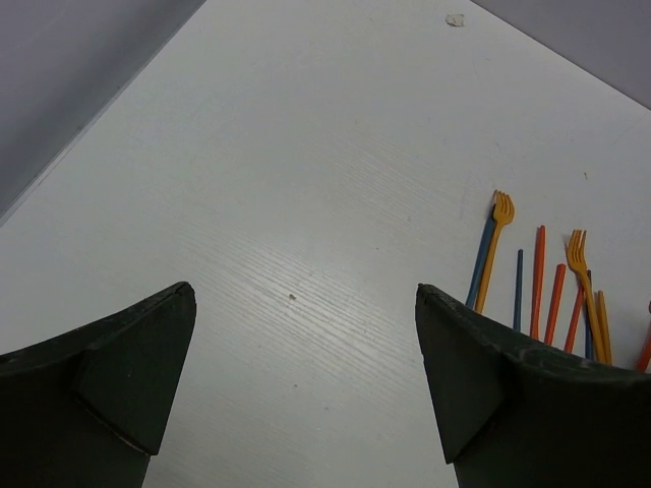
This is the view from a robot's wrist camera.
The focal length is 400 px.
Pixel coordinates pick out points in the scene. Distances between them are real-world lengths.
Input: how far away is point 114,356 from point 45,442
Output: about 24 mm
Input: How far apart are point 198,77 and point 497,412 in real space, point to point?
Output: about 438 mm
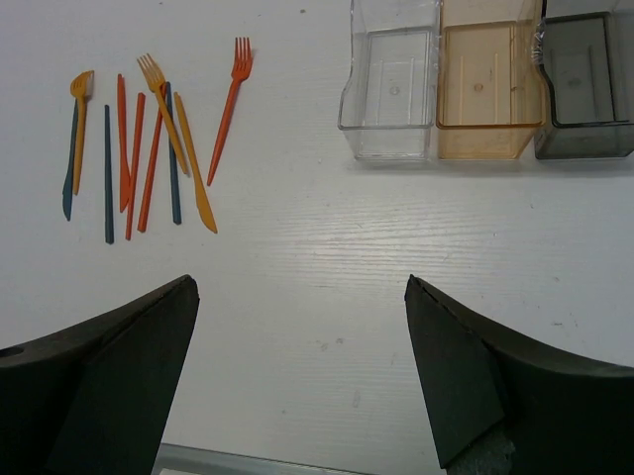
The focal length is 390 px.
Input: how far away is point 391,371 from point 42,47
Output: about 640 mm
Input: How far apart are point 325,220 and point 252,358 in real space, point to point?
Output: about 151 mm
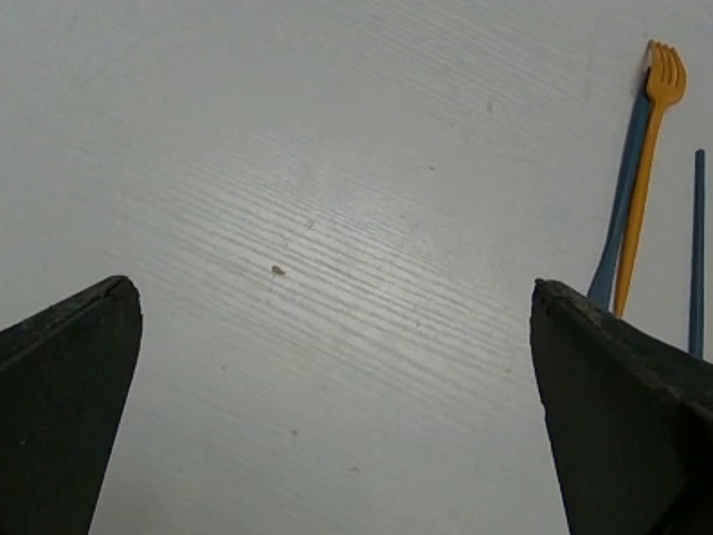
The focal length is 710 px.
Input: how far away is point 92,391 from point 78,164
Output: about 252 mm
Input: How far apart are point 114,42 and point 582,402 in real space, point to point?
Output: about 327 mm
